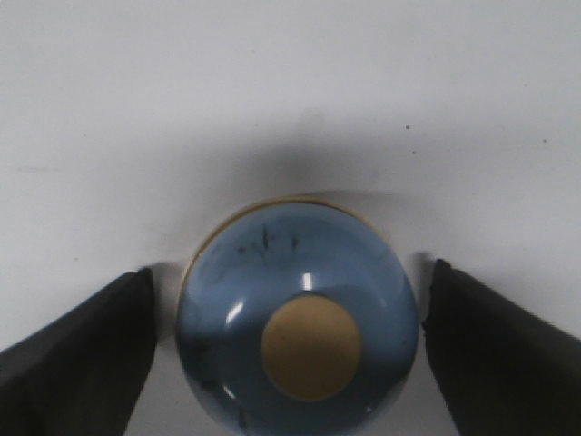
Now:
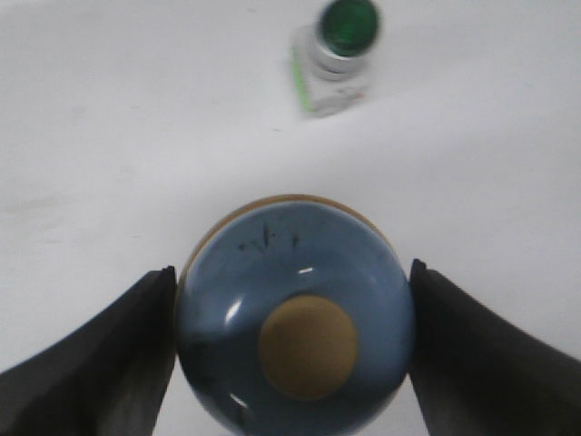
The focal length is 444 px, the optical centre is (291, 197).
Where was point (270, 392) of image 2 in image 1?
moved
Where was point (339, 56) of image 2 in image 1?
out of view
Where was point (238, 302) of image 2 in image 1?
moved
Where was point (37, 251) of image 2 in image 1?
hidden
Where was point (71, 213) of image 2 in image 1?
hidden
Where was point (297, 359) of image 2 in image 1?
moved
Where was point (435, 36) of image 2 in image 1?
out of view
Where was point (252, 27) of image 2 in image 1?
out of view
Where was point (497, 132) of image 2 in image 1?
out of view
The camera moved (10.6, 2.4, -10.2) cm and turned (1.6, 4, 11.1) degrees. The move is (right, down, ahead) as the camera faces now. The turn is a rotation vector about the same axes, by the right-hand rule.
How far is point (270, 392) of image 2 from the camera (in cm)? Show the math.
Match in image 1: it moved, so can't triangulate
Depth by eye ≈ 9.1 cm
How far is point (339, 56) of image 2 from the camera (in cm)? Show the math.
Match in image 1: out of view, so can't triangulate
Depth by eye ≈ 17.8 cm
